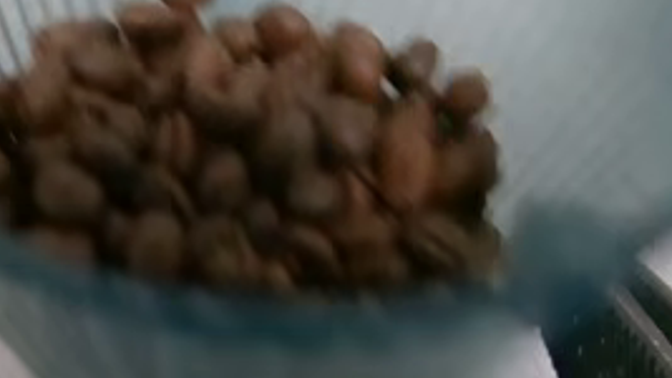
Give me the depth of the spot at column 283, row 114. Reply in plain English. Close to 0.112 metres.
Range to the spot at column 184, row 200? Reply in plain English. Estimated at 0.105 metres.
how about the solid at pixel column 222, row 137, is it farther than 0.24 metres from the camera No
How far does the spot at column 393, row 114 lie from the point of view of this shot? Reply in plain English. Approximately 0.119 metres.
Please verify whether the lens is less than 0.072 metres from the spot at column 310, row 215. No
How far does the camera sit from the spot at column 162, row 200? Reply in plain English. About 0.103 metres from the camera.
Compute the depth of the spot at column 13, row 127 in camera coordinates. Reply in plain English. About 0.102 metres from the camera.
Does the spot at column 640, row 331 sit beyond the 0.06 metres mark from the camera? Yes
